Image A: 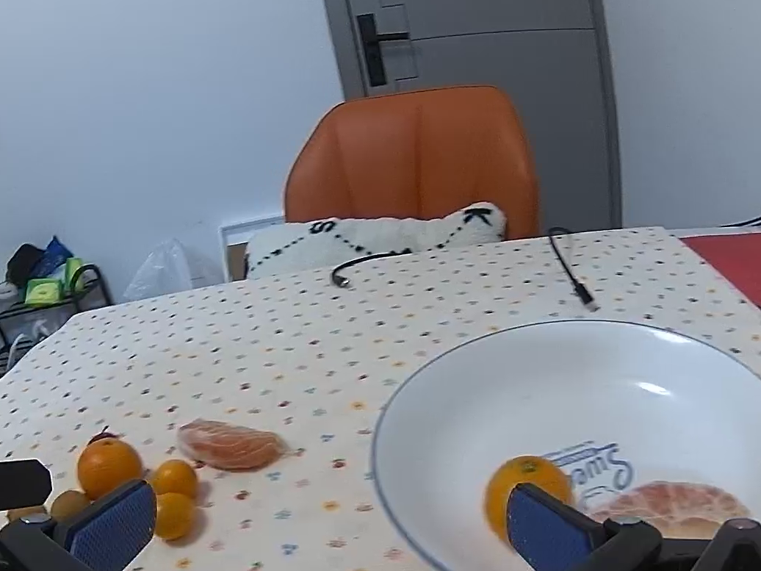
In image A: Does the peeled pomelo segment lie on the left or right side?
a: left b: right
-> a
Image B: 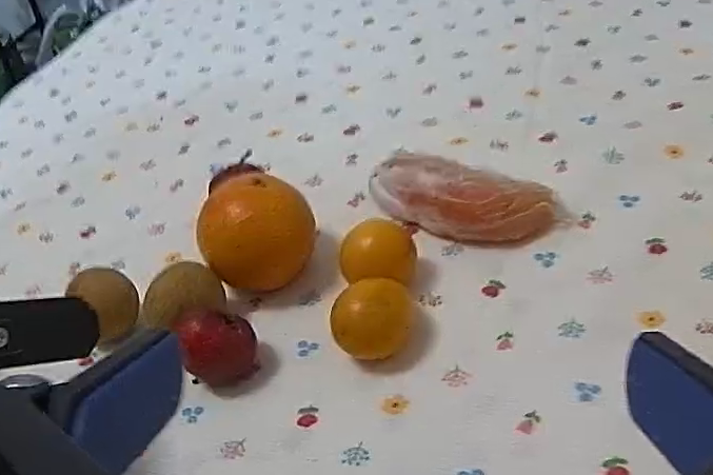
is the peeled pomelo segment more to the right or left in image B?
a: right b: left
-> a
